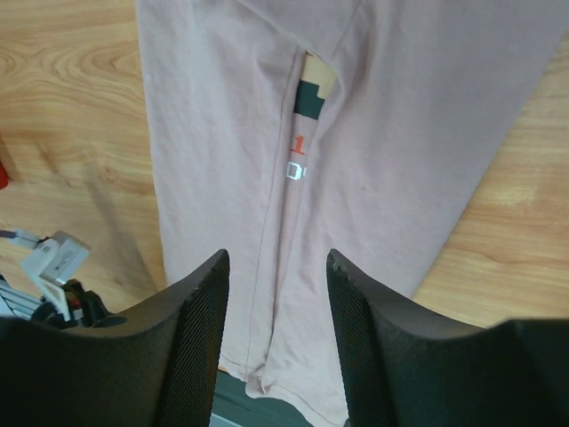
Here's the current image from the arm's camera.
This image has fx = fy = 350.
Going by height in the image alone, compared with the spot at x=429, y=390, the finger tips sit higher.
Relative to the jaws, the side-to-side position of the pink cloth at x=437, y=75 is 8.1 cm right.
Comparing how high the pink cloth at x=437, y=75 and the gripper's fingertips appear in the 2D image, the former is higher.
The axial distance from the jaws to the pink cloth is 8.5 cm.
